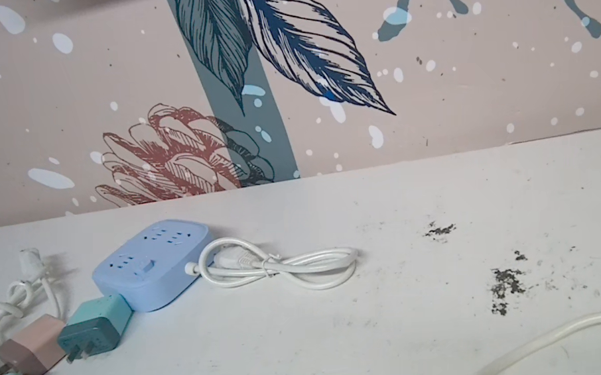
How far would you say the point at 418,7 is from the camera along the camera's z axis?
0.48m

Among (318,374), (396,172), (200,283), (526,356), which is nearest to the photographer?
(526,356)

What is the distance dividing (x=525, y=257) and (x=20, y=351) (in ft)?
1.40

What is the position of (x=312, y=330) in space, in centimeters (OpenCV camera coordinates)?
(1.2, 10.5, 35.0)

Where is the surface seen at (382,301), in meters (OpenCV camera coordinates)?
(0.068, 0.086, 0.350)

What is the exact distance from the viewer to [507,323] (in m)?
0.28

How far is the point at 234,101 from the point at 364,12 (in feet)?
0.64

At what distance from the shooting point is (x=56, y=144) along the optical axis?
0.70 metres

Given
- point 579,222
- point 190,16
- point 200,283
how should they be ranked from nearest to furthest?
point 579,222 < point 200,283 < point 190,16

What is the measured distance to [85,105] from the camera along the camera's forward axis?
65.8cm

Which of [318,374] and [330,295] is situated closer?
[318,374]

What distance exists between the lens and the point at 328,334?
1.117 feet

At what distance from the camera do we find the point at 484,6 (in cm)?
46.0

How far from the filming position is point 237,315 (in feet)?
1.30

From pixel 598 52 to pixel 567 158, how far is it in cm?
12.3

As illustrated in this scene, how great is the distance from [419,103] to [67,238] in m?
0.49

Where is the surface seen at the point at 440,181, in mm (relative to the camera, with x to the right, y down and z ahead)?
(153, -6, 462)

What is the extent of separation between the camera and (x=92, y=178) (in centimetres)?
71.1

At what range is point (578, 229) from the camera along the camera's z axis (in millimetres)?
332

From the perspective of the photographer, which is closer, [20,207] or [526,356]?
[526,356]

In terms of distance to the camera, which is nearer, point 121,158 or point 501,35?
point 501,35

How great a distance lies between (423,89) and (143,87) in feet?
1.16

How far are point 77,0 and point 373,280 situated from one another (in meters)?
0.47
